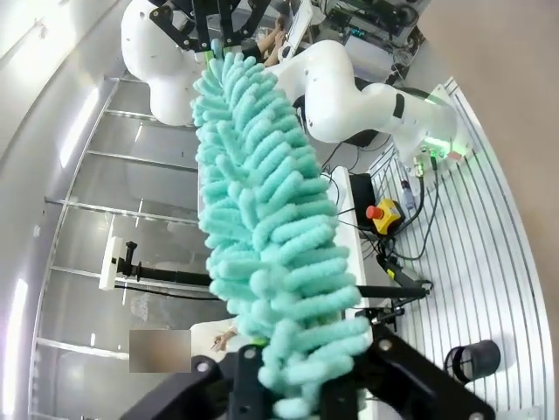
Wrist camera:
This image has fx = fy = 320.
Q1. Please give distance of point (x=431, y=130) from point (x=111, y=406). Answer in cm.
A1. 257.0 centimetres

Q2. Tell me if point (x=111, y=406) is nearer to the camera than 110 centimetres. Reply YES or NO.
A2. NO

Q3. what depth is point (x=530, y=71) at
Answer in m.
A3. 0.354 metres

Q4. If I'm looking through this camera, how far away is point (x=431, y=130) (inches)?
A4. 26.7 inches

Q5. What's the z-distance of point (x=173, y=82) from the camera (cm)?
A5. 54.1 centimetres

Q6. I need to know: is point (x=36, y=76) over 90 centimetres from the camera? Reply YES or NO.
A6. YES

